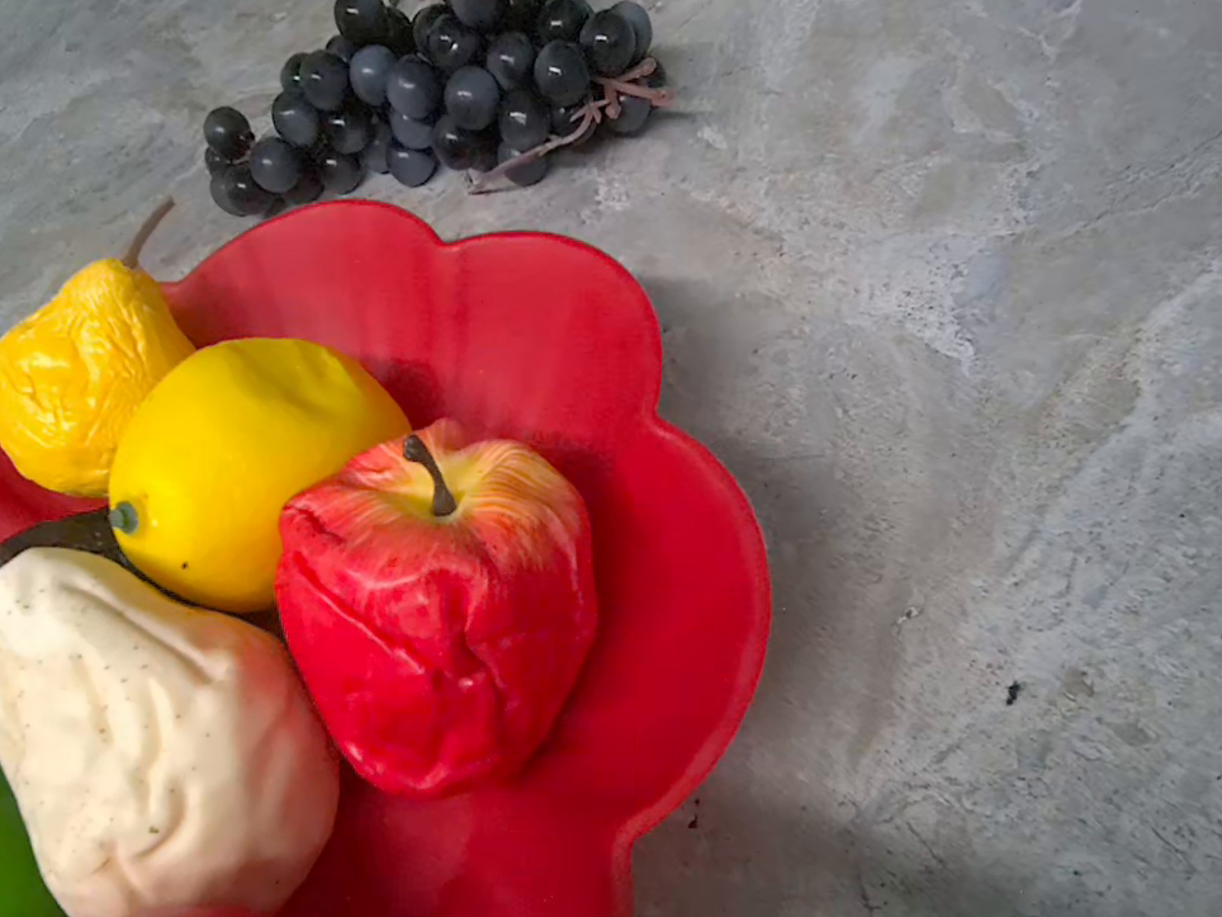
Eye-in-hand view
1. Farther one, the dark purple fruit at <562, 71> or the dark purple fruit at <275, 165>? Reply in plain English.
Of the dark purple fruit at <562, 71> and the dark purple fruit at <275, 165>, the one with the larger depth is the dark purple fruit at <275, 165>.
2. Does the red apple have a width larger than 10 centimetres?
no
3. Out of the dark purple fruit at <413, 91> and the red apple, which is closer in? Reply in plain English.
Looking at the dark purple fruit at <413, 91> and the red apple, the camera sits closer to the red apple.
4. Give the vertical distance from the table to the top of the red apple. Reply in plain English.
Measured up from the table, the highest point of the red apple is at 7.5 centimetres.
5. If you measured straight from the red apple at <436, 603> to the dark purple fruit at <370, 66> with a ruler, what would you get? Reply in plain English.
The distance of the red apple at <436, 603> from the dark purple fruit at <370, 66> is about 22.0 centimetres.
